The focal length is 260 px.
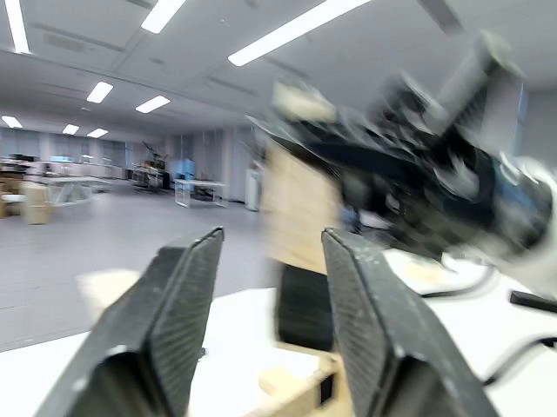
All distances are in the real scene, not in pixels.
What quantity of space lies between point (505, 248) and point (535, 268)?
0.103ft

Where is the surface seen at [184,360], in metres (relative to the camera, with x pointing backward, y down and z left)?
(-0.066, 0.035, 0.024)

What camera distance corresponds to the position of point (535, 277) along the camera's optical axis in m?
0.19

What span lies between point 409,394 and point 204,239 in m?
0.07

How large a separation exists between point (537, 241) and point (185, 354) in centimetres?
21.7

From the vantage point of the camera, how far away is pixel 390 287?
0.205ft

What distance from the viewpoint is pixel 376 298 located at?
0.06 m

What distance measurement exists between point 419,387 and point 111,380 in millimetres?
61

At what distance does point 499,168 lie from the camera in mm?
155

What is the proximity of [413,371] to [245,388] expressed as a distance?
1.264 feet

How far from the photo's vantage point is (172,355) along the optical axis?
0.198 ft

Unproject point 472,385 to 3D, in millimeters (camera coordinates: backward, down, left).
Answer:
(-48, 30, -35)

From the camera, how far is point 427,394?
52 millimetres

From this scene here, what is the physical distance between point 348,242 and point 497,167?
0.449ft

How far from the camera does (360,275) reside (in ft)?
0.21

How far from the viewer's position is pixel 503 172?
15.7cm

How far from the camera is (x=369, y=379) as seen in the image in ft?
0.20

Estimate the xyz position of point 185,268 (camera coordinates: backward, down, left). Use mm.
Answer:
(-68, 12, 24)
